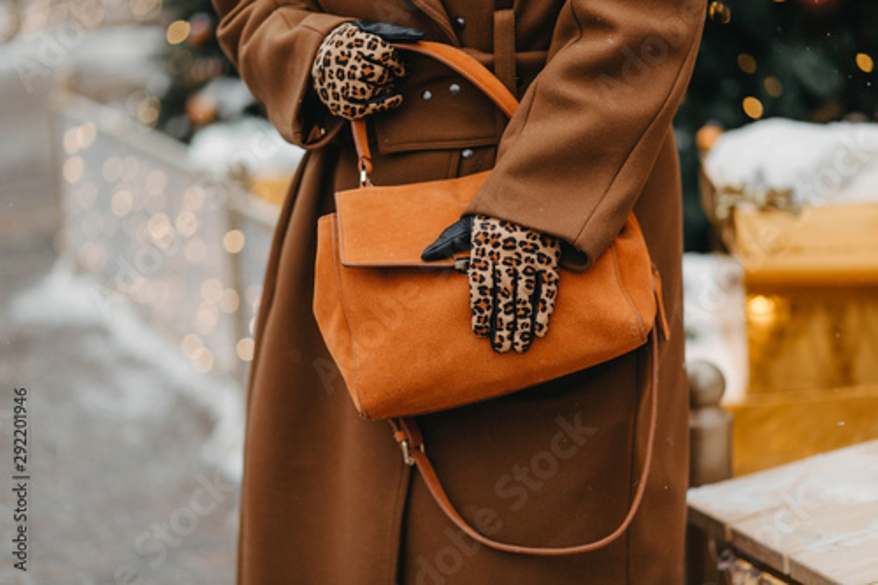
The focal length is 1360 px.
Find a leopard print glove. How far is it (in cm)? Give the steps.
Pixel: (511, 283)
Edge pixels: (510, 222), (515, 350)
Size in pixels = sqrt((515 - 510)**2 + (350 - 222)**2) = 128 px
Actual size ~ 11.8 cm
Distance from the camera = focal length * actual size / size in pixels = 1360 * 11.8 / 128 = 125.4 cm
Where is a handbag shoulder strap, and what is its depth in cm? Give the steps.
Pixel: (450, 510)
Edge pixels: (432, 492), (654, 447)
Size in pixels = sqrt((654 - 432)**2 + (492 - 447)**2) = 227 px
Actual size ~ 22.7 cm
Distance from the camera = focal length * actual size / size in pixels = 1360 * 22.7 / 227 = 136.0 cm
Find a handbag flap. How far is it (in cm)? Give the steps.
Pixel: (399, 220)
Edge pixels: (339, 243), (487, 174)
Size in pixels = sqrt((487 - 339)**2 + (243 - 174)**2) = 163 px
Actual size ~ 15.6 cm
Distance from the camera = focal length * actual size / size in pixels = 1360 * 15.6 / 163 = 130.2 cm
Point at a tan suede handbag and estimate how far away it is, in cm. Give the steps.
Pixel: (431, 306)
Edge pixels: (322, 218), (652, 433)
Size in pixels = sqrt((652 - 322)**2 + (433 - 218)**2) = 394 px
Actual size ~ 37.0 cm
Distance from the camera = focal length * actual size / size in pixels = 1360 * 37.0 / 394 = 127.7 cm
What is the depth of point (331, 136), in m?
1.412
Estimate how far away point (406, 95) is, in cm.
138.6
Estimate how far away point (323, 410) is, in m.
1.497
